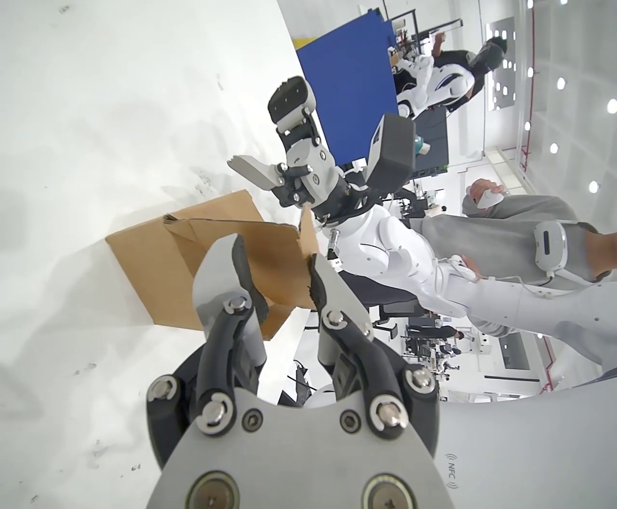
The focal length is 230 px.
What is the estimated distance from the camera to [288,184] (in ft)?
0.781

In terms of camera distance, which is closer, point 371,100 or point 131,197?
point 131,197

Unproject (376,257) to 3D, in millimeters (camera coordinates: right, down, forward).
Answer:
(109, -3, 329)

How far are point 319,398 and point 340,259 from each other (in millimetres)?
273

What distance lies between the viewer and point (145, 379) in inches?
7.12

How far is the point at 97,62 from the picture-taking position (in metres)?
0.162

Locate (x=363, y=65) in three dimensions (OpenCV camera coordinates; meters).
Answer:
(0.299, -0.924, 1.050)

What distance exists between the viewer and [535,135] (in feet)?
15.736

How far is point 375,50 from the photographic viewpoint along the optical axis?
0.998 metres

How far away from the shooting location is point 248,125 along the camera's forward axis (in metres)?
0.318

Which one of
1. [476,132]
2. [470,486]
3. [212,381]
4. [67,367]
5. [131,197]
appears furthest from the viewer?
[476,132]

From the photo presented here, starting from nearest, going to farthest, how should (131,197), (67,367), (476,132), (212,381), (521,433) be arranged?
(212,381) → (67,367) → (131,197) → (521,433) → (476,132)

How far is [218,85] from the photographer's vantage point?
273mm

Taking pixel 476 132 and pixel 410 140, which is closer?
pixel 410 140

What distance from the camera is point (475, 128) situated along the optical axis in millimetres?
5495

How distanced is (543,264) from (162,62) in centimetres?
98.8

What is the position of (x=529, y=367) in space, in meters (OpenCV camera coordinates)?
(5.158, 2.417, 4.784)

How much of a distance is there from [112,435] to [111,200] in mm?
175

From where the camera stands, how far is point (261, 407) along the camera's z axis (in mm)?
61

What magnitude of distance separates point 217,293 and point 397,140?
0.626 ft

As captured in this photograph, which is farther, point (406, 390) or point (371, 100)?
point (371, 100)

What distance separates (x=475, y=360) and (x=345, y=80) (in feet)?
20.660

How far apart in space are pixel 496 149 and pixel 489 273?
7212 mm
